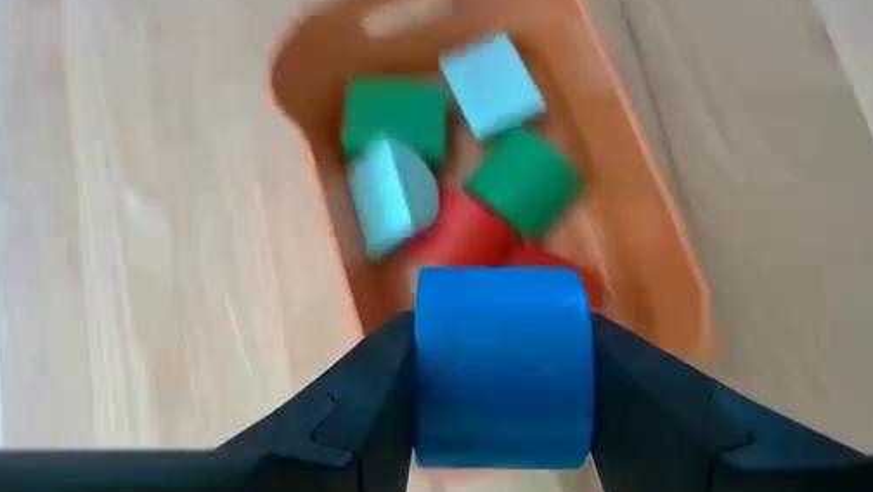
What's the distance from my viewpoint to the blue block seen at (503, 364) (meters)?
Approximately 0.09 m.

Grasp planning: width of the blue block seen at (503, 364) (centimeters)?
Just about 3 cm.

